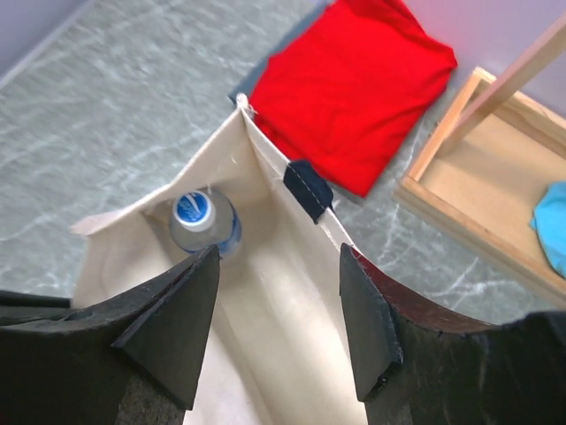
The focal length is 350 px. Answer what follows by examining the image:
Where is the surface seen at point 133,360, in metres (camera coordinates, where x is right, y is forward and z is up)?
(-0.032, 0.071, -0.031)

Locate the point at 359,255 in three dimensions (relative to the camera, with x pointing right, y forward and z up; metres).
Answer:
(0.026, 0.129, -0.017)

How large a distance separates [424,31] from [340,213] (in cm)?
31.2

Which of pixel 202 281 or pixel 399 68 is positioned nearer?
pixel 202 281

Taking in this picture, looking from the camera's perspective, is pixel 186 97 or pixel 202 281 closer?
pixel 202 281

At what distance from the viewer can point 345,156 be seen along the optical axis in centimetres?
47.6

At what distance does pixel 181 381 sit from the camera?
10.0 cm

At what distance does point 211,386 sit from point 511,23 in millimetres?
551

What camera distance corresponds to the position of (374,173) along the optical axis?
477 millimetres

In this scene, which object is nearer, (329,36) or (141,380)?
(141,380)

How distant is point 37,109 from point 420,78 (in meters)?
0.566

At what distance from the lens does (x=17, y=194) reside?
47.3cm

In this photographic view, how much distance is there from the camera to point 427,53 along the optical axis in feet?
1.713

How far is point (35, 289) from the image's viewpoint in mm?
442

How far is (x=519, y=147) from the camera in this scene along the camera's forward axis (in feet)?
1.765

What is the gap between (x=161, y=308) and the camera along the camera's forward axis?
85 mm

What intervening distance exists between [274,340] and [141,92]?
1.349 ft

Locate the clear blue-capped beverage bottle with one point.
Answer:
[202,221]
